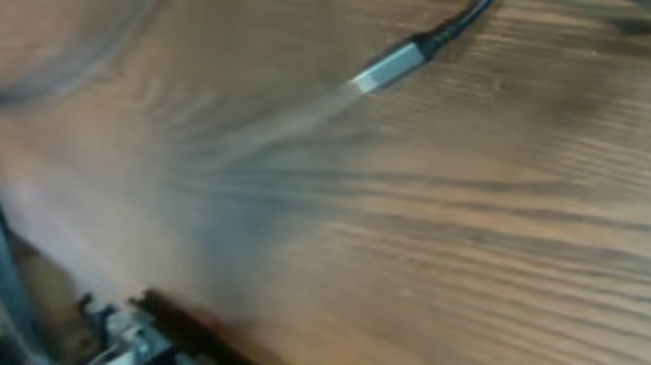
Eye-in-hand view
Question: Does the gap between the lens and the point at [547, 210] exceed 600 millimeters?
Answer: No.

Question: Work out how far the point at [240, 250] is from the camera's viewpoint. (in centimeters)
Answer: 44.7 centimeters.

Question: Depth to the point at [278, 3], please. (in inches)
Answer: 12.9 inches.

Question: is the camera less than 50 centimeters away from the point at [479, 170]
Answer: Yes.

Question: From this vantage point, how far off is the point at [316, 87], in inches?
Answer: 12.9 inches.

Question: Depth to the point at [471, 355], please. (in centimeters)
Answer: 30.6 centimeters.

